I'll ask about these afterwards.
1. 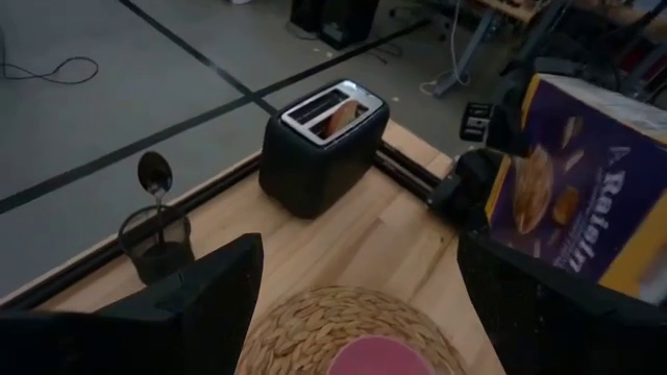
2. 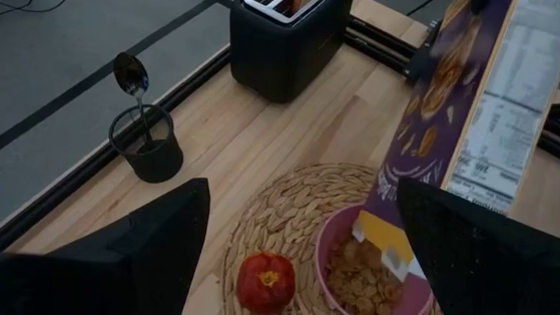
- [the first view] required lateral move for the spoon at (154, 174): left
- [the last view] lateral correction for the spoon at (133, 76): left
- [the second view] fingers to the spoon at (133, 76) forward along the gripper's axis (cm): 35.7
